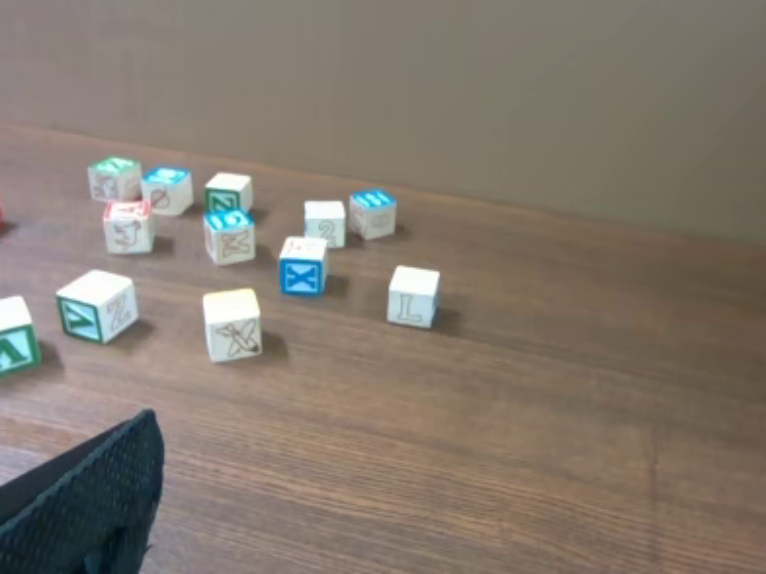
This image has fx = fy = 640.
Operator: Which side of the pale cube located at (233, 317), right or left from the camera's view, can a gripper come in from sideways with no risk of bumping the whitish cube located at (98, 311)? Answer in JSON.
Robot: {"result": "right"}
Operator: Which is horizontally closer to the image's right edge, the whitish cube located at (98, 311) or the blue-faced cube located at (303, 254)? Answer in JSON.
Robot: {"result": "the blue-faced cube"}
